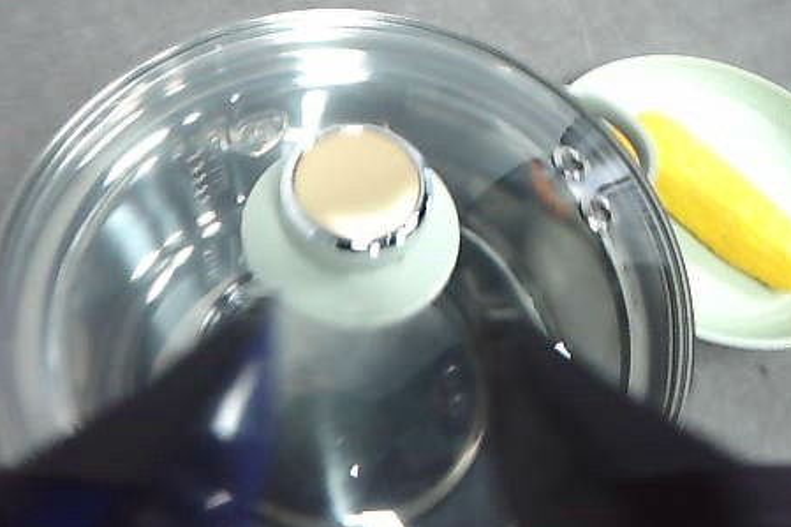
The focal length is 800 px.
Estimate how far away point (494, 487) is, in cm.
31.3
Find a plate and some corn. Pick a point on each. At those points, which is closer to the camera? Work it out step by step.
Plate: pixel (760, 126), depth: about 51.5 cm
Corn: pixel (724, 210), depth: about 44.3 cm
Comparison: 44.3 < 51.5
Closer: corn
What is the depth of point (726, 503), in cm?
5.5
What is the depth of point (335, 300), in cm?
24.4
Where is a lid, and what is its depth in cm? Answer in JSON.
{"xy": [369, 171], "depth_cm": 24.6}
